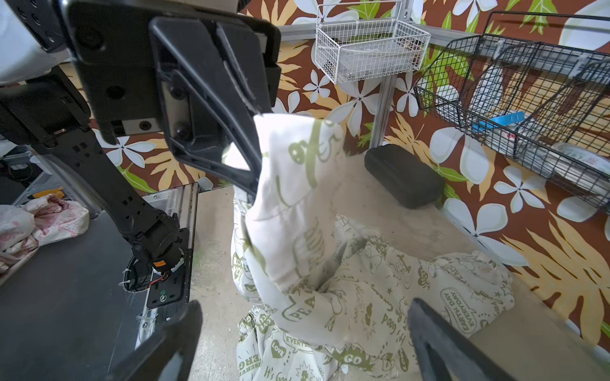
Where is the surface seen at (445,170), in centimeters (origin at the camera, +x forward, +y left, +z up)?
(64.0, -42.5, 5.4)

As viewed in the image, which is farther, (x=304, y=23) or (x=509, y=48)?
(x=304, y=23)

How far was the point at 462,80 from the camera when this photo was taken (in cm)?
52.9

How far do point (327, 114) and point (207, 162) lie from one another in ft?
2.38

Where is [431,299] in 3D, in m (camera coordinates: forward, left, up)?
(0.444, -0.266, -0.213)

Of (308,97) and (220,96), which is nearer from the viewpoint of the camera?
(220,96)

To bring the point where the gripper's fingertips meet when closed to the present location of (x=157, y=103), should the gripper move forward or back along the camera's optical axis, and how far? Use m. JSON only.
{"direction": "forward", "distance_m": 0.021}

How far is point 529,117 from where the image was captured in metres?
0.40

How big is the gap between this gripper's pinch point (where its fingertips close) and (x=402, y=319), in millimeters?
311

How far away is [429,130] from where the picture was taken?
0.66m

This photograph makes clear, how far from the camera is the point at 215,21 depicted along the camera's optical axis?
105mm

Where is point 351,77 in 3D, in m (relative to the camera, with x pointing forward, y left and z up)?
(0.549, -0.123, 0.268)

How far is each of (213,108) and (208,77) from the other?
0.01 meters

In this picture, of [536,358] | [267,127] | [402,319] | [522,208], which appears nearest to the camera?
[267,127]

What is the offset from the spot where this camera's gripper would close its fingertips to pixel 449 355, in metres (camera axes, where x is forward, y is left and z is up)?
(-0.025, -0.047, 0.000)

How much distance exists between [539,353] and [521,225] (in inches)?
9.07

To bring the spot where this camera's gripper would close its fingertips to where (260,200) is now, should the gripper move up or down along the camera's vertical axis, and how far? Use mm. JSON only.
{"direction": "up", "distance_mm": 47}

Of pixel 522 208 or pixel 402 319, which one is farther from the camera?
pixel 522 208

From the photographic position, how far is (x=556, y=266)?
0.43m

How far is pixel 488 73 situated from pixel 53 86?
0.79m

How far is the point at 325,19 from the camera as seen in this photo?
0.60 m

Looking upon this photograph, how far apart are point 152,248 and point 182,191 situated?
1.089 ft

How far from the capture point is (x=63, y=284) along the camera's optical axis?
1.686 ft

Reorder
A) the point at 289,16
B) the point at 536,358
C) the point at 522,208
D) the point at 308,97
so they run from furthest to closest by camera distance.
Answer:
the point at 308,97, the point at 289,16, the point at 522,208, the point at 536,358

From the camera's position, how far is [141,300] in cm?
48.0

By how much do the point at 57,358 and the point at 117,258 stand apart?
0.666ft

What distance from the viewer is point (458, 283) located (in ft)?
1.48
